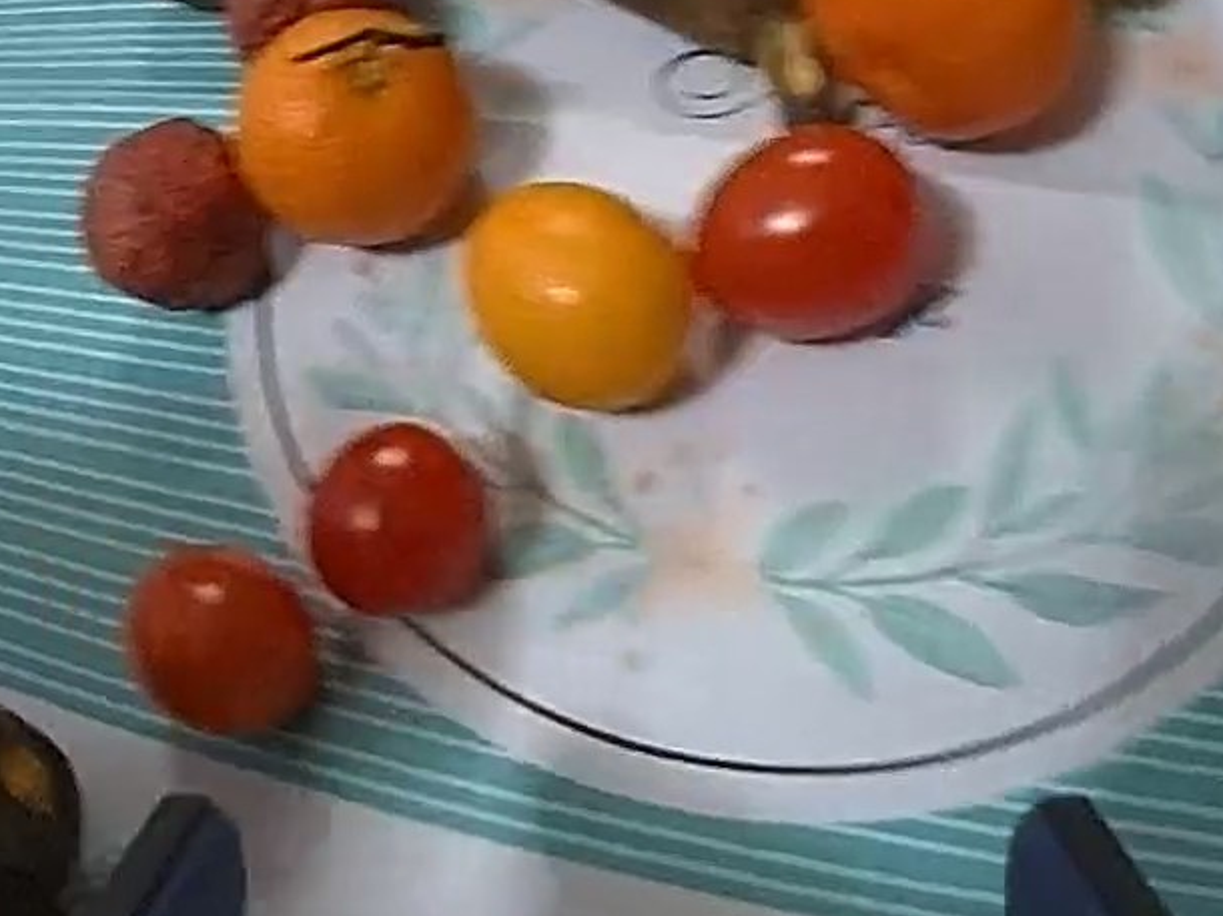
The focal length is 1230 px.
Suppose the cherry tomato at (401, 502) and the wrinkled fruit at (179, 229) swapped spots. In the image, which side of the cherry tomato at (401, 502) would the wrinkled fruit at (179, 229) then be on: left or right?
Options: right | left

right

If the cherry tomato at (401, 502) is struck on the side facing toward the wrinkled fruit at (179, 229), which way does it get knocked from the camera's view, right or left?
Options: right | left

right

